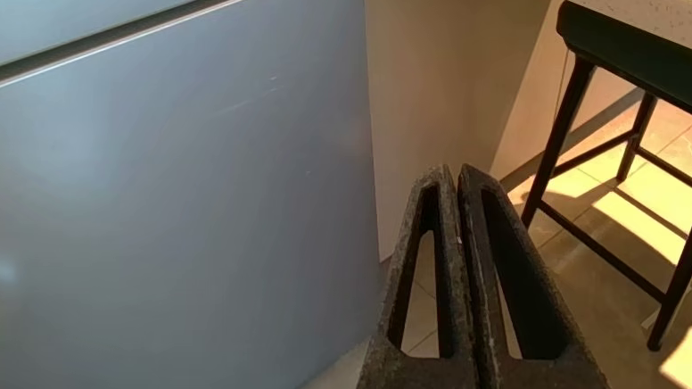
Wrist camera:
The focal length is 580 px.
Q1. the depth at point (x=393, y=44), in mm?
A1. 975

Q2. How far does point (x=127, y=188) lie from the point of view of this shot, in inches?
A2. 27

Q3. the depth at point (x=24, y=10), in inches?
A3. 21

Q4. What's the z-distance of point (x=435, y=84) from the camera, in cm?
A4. 112

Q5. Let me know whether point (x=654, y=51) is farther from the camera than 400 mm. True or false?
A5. True

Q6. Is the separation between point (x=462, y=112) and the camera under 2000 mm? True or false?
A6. True

